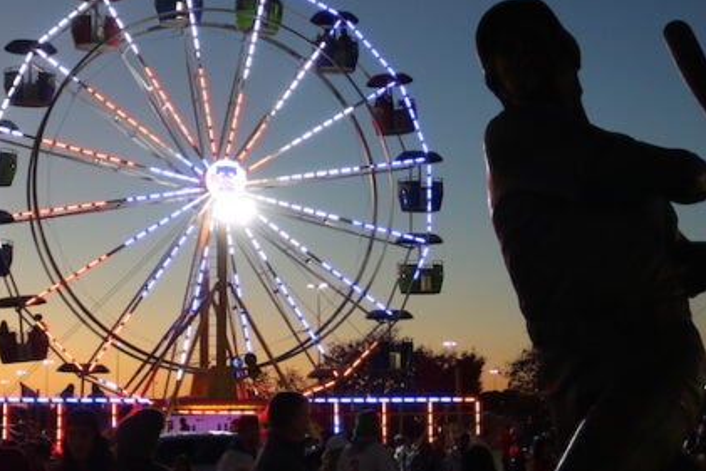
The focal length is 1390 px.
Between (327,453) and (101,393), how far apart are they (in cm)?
1641

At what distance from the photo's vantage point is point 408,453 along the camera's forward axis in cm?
2653

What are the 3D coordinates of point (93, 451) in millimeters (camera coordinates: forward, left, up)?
(6866, 1263, -1053)

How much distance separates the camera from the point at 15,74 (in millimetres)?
30234

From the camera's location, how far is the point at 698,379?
11.9ft

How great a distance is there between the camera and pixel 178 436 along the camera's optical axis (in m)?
21.6

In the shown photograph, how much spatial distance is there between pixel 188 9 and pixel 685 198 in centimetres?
2848

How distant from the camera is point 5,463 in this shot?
5934mm

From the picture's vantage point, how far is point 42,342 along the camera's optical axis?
1280 inches

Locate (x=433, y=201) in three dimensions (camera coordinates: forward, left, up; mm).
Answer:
(32596, -1896, 790)

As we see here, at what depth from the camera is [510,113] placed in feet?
12.2

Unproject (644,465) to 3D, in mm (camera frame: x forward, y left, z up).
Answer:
(3487, -735, -578)

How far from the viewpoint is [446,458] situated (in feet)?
76.8

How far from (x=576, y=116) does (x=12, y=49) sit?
28113 millimetres

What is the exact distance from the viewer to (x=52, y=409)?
35.9 m
